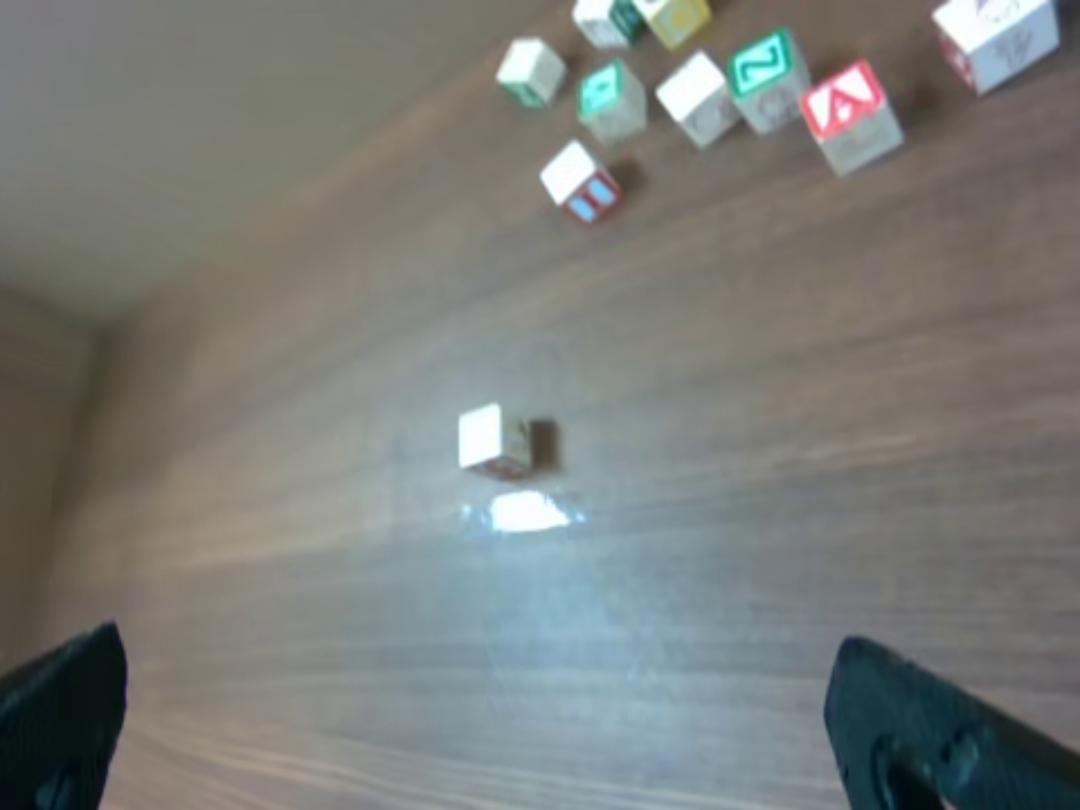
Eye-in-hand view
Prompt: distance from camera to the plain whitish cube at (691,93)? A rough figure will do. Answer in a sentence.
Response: Measured from the camera, the plain whitish cube at (691,93) is 15 inches away.

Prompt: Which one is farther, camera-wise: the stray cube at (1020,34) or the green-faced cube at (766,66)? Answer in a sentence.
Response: From the camera's viewpoint, the farther of the stray cube at (1020,34) and the green-faced cube at (766,66) is the green-faced cube.

